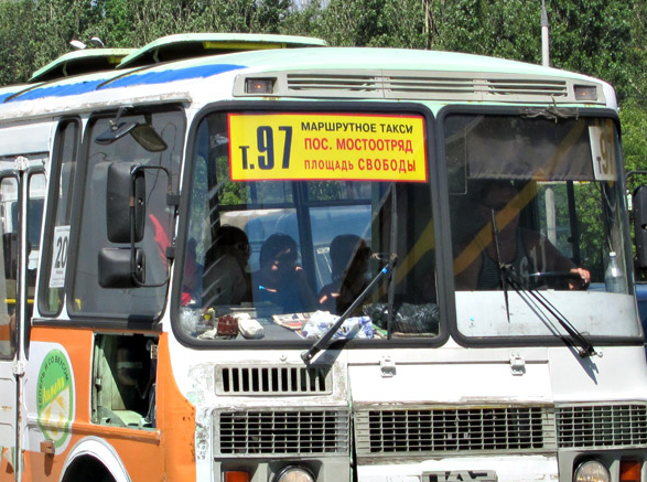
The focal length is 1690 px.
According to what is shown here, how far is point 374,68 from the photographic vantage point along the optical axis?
7.72 metres

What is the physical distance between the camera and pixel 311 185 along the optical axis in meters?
7.47

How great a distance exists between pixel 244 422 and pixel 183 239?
84cm

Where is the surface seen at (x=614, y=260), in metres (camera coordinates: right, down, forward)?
(1.37, 0.09, 8.09)

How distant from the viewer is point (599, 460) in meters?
7.71

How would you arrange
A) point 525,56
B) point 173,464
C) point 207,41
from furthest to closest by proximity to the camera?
point 525,56, point 207,41, point 173,464

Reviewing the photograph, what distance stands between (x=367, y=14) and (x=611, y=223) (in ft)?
162

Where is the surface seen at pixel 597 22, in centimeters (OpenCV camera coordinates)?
(836, -665, 5246)

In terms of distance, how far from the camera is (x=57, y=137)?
27.8 ft

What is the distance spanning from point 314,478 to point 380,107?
169 cm

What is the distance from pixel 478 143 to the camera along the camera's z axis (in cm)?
781

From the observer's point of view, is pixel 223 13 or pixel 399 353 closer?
pixel 399 353

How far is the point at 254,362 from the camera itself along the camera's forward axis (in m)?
7.21

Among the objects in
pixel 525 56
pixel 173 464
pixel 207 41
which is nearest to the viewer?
pixel 173 464

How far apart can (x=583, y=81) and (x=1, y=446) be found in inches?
137

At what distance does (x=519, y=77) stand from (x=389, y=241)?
107cm

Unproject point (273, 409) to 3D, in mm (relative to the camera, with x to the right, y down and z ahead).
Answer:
(-210, 716, 7175)

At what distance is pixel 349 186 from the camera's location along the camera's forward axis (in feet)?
24.7

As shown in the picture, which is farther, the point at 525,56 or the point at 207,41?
the point at 525,56

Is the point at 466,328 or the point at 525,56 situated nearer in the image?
the point at 466,328

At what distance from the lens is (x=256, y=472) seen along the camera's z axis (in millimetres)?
7148

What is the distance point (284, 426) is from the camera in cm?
719

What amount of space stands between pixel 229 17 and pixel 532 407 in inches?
2158
